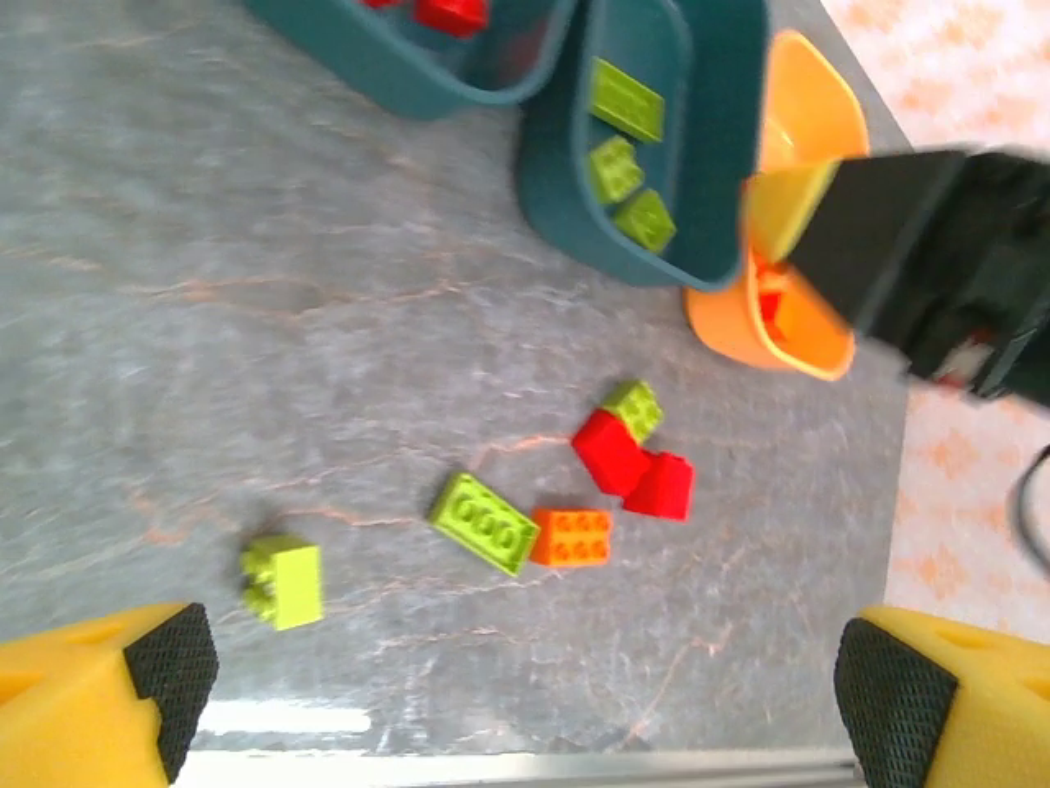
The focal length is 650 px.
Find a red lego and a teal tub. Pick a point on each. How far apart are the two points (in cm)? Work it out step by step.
Red lego: at (611, 455), depth ≈ 40.7 cm
Teal tub: at (694, 50), depth ≈ 47.5 cm
Difference in the image plane ≈ 30.3 cm
Depth difference = 47.5 − 40.7 = 6.8 cm
Distance = √(difference in the image plane² + depth difference²) = √(30.3² + 6.8²) = 31.1 cm
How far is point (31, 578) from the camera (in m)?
0.23
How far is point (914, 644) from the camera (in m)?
0.08
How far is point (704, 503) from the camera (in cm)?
50.0
